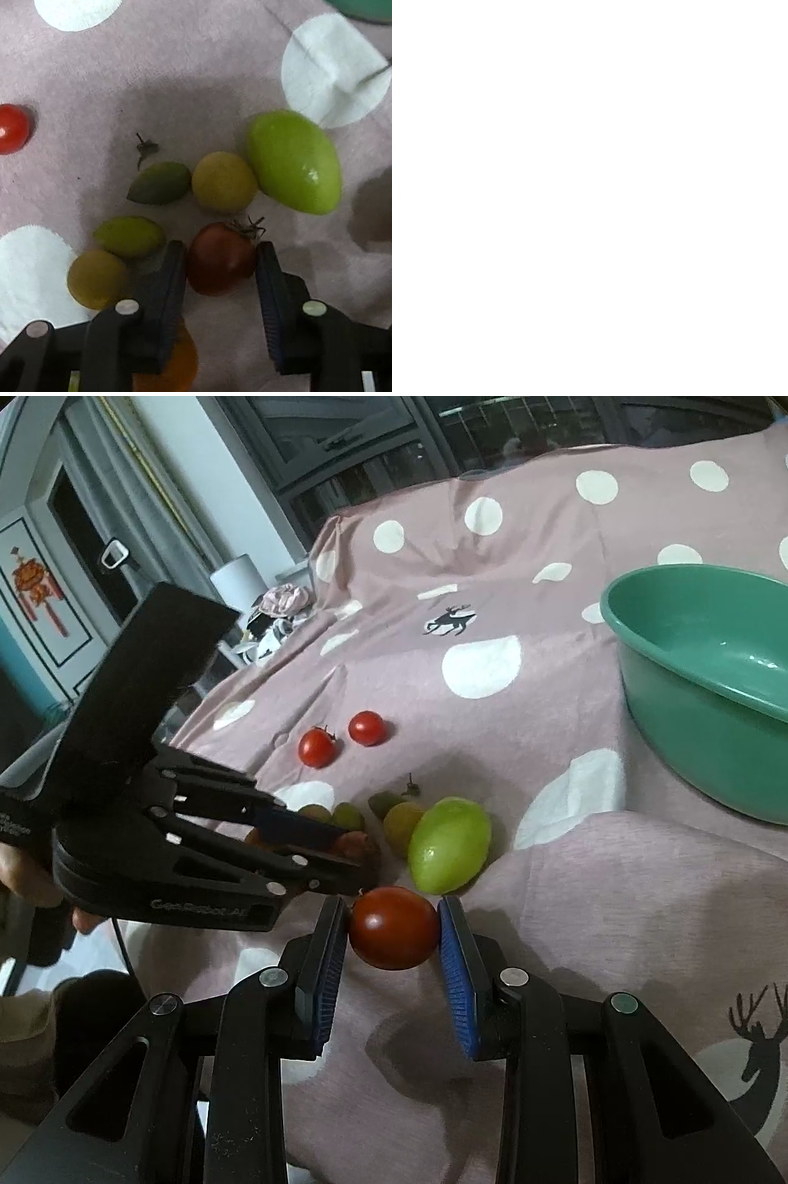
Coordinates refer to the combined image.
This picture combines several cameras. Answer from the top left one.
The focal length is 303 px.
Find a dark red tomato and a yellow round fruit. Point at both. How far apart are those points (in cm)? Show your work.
Dark red tomato: at (221, 265), depth ~ 10.7 cm
Yellow round fruit: at (223, 182), depth ~ 12.4 cm
Gap in the image plane ~ 3.0 cm
Depth gap = 12.4 - 10.7 = 1.7 cm
Straight-line distance = sqrt(gap in the image plane**2 + depth gap**2) = sqrt(3.0**2 + 1.7**2) = 3.4 cm
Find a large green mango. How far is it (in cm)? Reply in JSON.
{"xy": [292, 169], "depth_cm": 11.8}
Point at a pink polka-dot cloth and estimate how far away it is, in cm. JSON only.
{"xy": [174, 50], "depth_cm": 15.9}
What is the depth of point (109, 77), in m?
0.157
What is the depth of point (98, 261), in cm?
11.4
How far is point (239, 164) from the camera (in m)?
0.126
